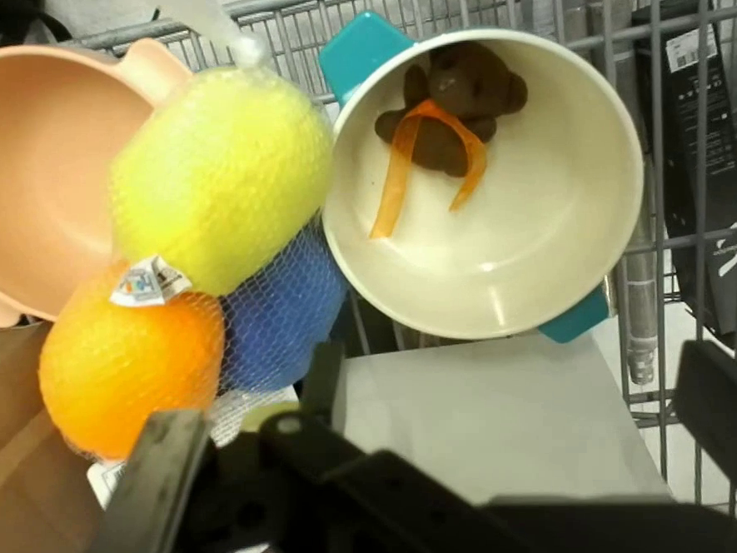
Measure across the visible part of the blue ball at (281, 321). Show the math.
Actual span ≈ 6.3 cm
Edge pixels: (221, 372), (340, 272)
Span in pixels = √((340 − 221)² + (372 − 272)²) = 155 px
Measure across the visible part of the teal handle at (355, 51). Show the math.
Actual span ≈ 1.9 cm
Edge pixels: (339, 33), (374, 72)
Span in pixels = √((374 − 339)² + (72 − 33)²) = 52 px
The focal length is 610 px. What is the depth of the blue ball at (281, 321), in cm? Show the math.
Depth = focal length × actual span / span in pixels = 610 × 6.3 / 155 = 24.8 cm
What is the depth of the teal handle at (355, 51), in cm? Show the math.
Depth = focal length × actual span / span in pixels = 610 × 1.9 / 52 = 22.3 cm
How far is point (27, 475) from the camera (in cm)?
24.4
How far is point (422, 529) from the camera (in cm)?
8.2
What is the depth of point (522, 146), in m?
0.267
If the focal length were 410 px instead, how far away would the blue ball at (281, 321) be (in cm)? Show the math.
Depth = focal length × actual span / span in pixels = 410 × 6.3 / 155 = 16.7 cm
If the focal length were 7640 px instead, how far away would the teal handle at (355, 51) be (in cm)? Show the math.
Depth = focal length × actual span / span in pixels = 7640 × 1.9 / 52 = 279.2 cm
